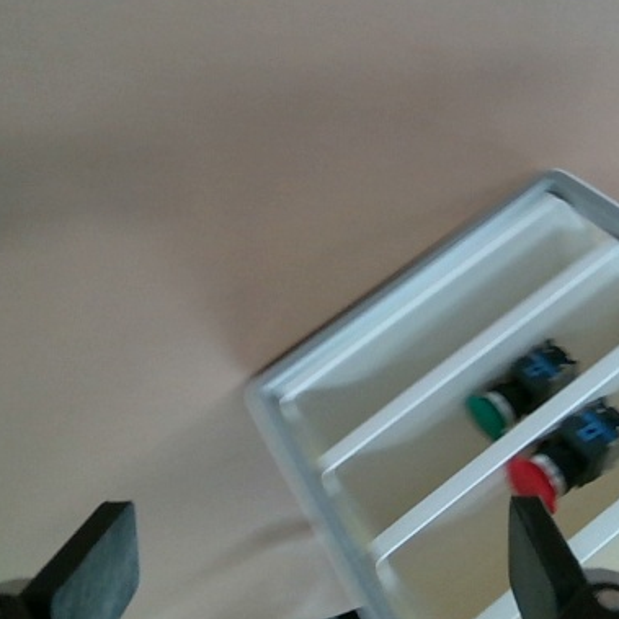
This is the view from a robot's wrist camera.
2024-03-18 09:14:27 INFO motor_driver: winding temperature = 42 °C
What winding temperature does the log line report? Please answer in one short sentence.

The reported winding temperature is 42 °C.

Can you see if the green-capped button near column 492, row 409 is left of the fingertips? Write 1 for yes and 0 for no.

0

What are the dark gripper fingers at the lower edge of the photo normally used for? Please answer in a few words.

Grasping and holding objects.

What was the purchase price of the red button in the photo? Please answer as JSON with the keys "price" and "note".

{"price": null, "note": "The purchase price cannot be determined from the photo."}

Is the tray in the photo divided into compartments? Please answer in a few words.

Yes, it is.

